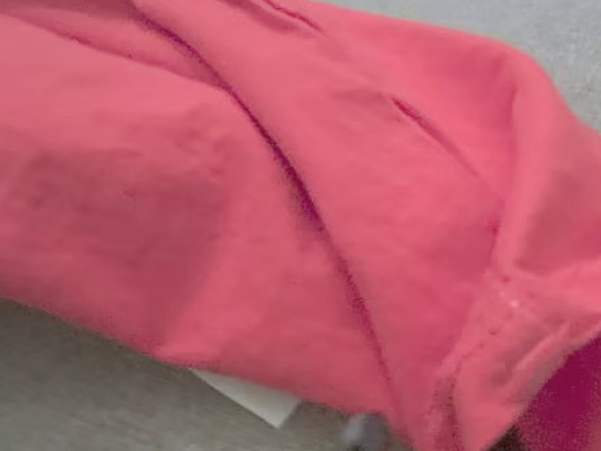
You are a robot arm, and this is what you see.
[INFO] measured depth of the garment at (128, 182): 138 mm
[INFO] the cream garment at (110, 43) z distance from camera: not found
